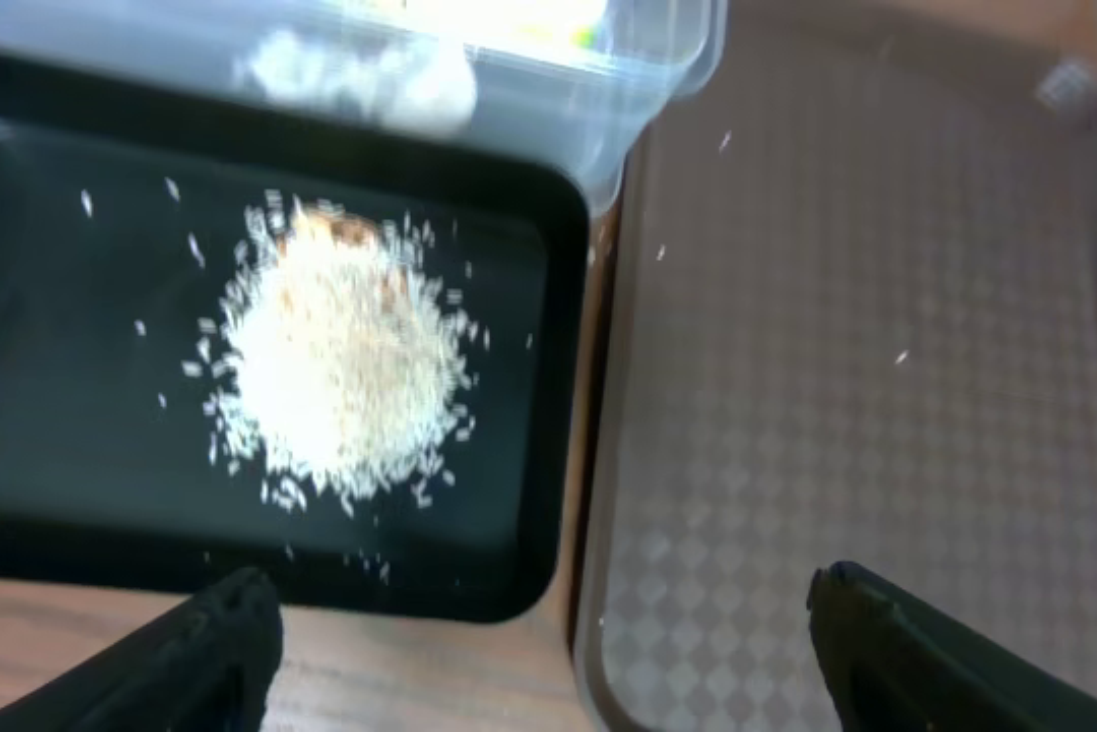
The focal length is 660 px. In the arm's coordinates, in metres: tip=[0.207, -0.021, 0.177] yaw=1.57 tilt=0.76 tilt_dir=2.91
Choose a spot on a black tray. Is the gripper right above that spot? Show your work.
Black tray: pixel (55, 484)
Where the gripper would land: (440, 569)
Offset right in the picture ≈ -0.148 m
Offset up in the picture ≈ 0.029 m
Picture right, in the arm's axes = (cos(yaw), sin(yaw)) = (cos(1.57), sin(1.57)) = (0.001, 1.000)
Picture up, in the arm's axes = (-sin(yaw), cos(yaw)) = (-1.000, 0.001)
Move = offset right * picture right + offset up * picture up = -0.148 * (0.001, 1.000) + 0.029 * (-1.000, 0.001) = (-0.029, -0.148) m
New position = tip + move = (0.207, -0.021) + (-0.029, -0.148) = (0.178, -0.169) m
Distance to move = sqrt((-0.029)^2 + (-0.148)^2) = 0.151 m
Lined up (within 0.02 m)? 0.151 >= 0.02, so no
